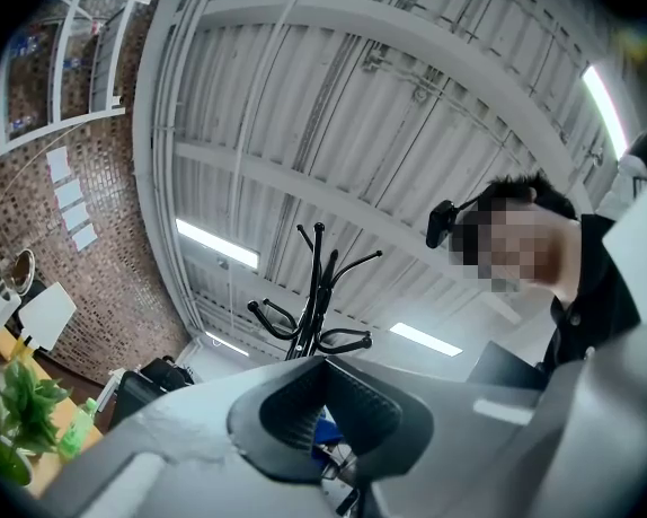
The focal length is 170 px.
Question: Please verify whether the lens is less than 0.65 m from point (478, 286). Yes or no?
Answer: No

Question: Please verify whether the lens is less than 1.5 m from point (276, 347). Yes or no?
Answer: No

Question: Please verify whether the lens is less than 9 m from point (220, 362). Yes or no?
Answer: Yes

